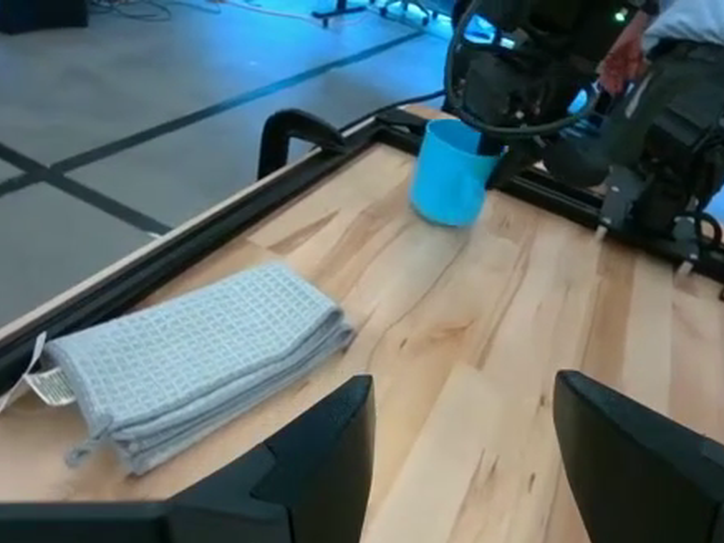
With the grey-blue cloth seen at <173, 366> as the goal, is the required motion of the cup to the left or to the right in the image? Left.
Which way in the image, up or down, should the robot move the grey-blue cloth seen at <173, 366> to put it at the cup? Up.
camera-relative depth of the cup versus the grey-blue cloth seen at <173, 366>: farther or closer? Farther.
